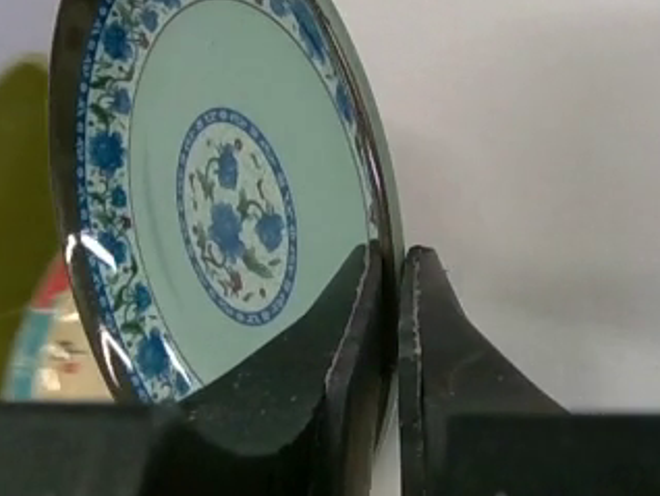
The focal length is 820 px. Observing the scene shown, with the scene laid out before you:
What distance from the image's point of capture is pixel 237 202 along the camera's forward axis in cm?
20.1

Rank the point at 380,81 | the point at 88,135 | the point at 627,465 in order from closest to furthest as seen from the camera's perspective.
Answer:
the point at 627,465 → the point at 88,135 → the point at 380,81

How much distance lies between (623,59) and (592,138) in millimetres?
49

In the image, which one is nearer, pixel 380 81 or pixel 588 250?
pixel 588 250

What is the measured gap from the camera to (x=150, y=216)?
229mm

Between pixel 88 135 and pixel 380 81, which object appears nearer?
pixel 88 135

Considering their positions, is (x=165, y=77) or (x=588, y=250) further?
(x=588, y=250)

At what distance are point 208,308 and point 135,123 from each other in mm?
53

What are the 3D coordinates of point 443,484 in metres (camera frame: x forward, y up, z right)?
(0.033, -0.010, 0.005)

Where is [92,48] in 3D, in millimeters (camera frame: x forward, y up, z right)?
(218, 53, -62)

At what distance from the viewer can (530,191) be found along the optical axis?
0.45 metres

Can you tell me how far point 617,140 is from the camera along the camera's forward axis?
420 mm

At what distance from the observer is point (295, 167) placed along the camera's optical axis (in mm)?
181

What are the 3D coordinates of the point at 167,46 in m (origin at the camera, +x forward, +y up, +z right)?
(0.203, 0.050, -0.040)

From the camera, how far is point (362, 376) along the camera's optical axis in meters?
0.09

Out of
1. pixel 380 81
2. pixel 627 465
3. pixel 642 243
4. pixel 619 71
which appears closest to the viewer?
pixel 627 465

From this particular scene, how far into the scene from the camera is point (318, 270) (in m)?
0.18

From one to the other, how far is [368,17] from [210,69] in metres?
0.44

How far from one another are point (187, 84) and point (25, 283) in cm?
52.3

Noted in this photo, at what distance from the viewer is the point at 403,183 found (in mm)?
532

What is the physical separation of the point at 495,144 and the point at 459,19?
0.11m

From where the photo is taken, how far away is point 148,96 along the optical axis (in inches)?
8.46

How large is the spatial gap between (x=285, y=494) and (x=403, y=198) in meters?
0.48
